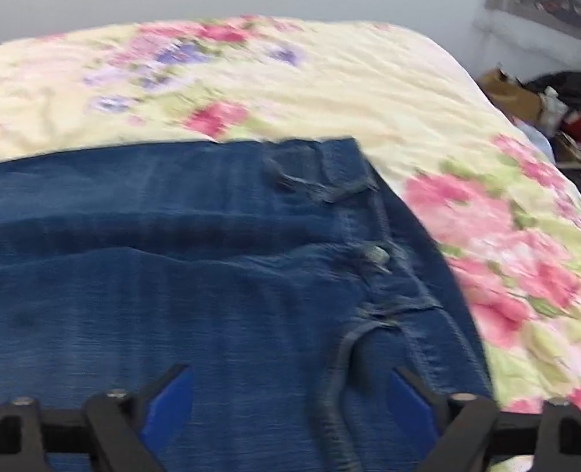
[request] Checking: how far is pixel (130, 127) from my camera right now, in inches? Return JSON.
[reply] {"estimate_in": 21}
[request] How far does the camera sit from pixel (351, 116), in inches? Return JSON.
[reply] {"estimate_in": 23}
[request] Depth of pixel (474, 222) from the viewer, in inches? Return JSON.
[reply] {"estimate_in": 17}
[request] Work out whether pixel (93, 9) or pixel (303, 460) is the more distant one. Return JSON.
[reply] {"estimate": "pixel (93, 9)"}
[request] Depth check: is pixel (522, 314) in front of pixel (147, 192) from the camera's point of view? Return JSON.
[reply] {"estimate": true}
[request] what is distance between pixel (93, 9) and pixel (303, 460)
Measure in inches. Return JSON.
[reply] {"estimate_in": 88}
